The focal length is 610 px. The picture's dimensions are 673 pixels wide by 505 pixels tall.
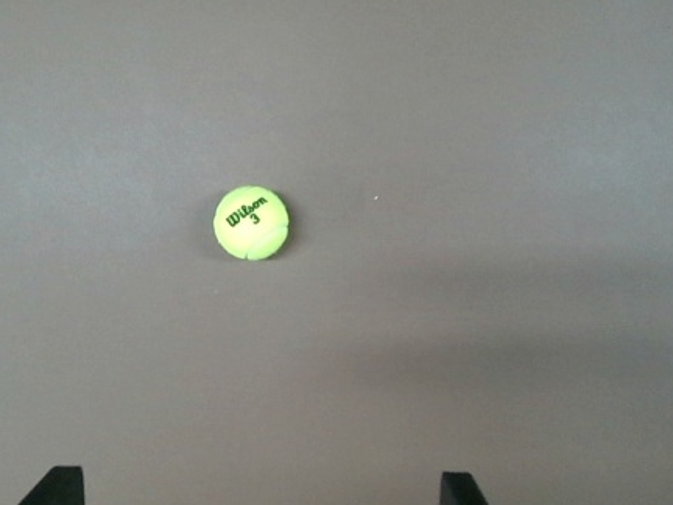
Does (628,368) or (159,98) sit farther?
(628,368)

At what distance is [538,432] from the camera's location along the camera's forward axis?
2.040 ft

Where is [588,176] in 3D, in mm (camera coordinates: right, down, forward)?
(246, -73, 609)

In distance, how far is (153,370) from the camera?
0.598 m

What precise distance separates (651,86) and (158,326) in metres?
0.538

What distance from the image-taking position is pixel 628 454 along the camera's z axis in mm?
628

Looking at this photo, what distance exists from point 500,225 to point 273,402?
0.288 metres

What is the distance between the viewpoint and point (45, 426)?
1.955 feet

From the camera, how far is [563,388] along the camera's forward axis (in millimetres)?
620

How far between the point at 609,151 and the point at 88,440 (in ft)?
1.962

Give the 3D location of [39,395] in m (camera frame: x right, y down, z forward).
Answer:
(-0.304, 0.146, 0.594)

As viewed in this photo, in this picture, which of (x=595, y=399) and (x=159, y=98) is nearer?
(x=159, y=98)

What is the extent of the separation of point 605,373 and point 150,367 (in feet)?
1.514

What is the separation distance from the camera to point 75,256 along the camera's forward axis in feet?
1.928

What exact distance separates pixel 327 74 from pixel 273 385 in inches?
12.29

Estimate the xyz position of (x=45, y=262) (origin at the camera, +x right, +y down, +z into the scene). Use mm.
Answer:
(-291, 10, 587)

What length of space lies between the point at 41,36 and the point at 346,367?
441 millimetres

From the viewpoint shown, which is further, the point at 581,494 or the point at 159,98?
the point at 581,494

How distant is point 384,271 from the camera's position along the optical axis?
604mm

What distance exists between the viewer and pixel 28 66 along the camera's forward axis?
575mm

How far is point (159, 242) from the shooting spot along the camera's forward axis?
0.591 metres
